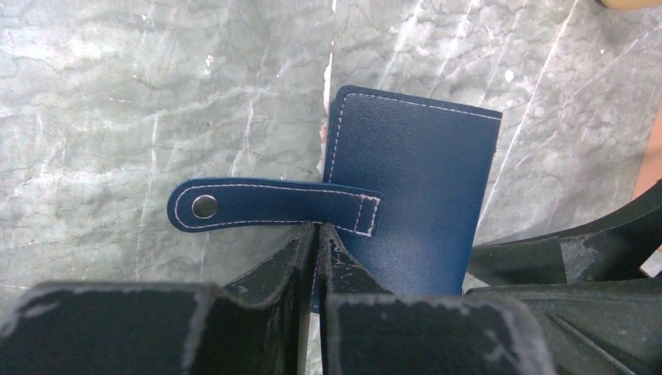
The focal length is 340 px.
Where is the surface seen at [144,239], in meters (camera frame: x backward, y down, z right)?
(-0.124, 0.018, -0.069)

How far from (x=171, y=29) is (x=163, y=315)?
111 millimetres

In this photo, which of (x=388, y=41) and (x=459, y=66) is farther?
(x=459, y=66)

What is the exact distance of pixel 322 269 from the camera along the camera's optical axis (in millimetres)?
93

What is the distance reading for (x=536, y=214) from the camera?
0.784 ft

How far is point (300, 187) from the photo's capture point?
0.139 meters

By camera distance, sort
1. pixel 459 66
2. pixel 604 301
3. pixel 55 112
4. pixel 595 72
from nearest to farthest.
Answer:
pixel 55 112
pixel 604 301
pixel 459 66
pixel 595 72

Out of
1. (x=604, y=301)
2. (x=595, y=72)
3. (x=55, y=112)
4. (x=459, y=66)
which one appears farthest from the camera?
(x=595, y=72)

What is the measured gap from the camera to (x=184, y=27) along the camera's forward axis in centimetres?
11.5

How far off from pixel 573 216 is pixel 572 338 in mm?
158

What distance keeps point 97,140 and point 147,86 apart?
0.024 metres

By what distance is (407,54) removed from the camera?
159 mm

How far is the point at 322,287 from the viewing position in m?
0.082

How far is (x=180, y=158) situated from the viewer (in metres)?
0.123

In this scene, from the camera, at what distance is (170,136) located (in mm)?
120

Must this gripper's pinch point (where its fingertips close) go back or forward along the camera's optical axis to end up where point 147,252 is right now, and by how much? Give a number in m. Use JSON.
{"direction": "back", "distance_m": 0.024}

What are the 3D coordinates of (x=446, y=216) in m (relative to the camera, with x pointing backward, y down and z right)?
(-0.150, 0.012, 0.052)

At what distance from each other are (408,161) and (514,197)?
120mm

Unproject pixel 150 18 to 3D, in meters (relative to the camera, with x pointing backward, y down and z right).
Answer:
(-0.110, -0.056, -0.059)

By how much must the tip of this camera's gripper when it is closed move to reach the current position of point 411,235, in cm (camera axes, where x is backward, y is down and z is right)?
(0.0, 0.3, 4.2)

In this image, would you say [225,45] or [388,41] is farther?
[388,41]

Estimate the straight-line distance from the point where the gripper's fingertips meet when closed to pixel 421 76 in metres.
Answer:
0.091

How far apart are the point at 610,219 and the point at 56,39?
0.843ft

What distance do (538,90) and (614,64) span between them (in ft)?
0.292

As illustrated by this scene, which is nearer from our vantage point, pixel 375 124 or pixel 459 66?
pixel 375 124

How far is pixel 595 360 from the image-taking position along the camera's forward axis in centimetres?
13.8

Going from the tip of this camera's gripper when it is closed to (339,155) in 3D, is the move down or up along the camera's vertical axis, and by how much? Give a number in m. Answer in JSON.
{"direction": "up", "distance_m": 0.032}
